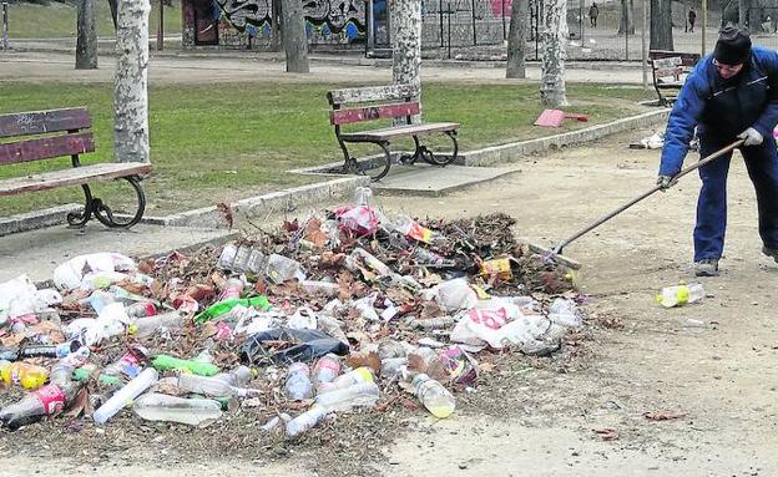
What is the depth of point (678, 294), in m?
7.078
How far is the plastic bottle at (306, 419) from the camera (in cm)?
501.2
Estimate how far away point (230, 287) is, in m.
6.725
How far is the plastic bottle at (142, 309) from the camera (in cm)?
643.8
